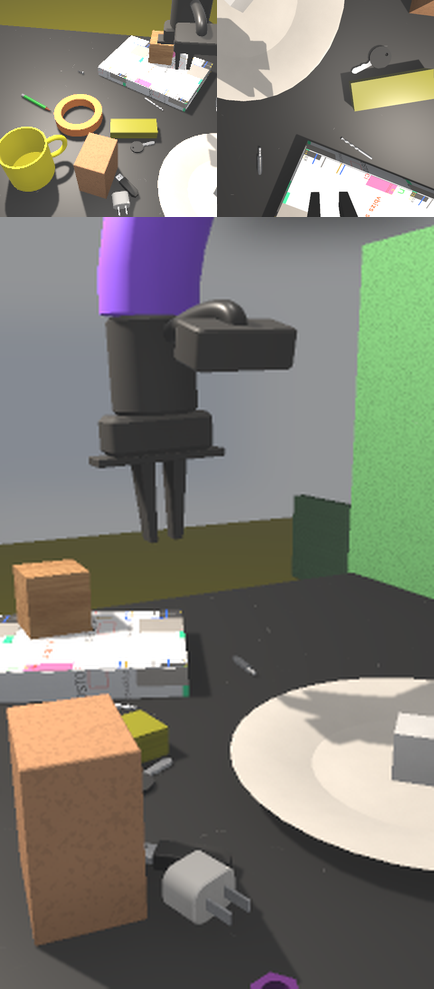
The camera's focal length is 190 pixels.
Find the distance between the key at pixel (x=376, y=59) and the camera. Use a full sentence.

The depth at the key at pixel (x=376, y=59) is 251 millimetres.

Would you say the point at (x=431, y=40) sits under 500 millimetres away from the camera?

yes

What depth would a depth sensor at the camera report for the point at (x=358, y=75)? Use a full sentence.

The range from the camera to the point at (x=358, y=75) is 259 millimetres.

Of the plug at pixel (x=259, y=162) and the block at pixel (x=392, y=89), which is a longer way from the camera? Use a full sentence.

Looking at the plug at pixel (x=259, y=162) and the block at pixel (x=392, y=89), the one further back is the plug.

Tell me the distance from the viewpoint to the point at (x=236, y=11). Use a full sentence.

Relative to the camera, the point at (x=236, y=11) sits at a depth of 232 millimetres.

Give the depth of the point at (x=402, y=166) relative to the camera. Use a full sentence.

The camera's distance to the point at (x=402, y=166) comes out to 295 millimetres.

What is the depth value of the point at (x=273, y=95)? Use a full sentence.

Measured from the camera, the point at (x=273, y=95) is 247 millimetres away.

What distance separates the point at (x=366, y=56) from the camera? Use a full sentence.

The point at (x=366, y=56) lies at roughly 253 millimetres from the camera.

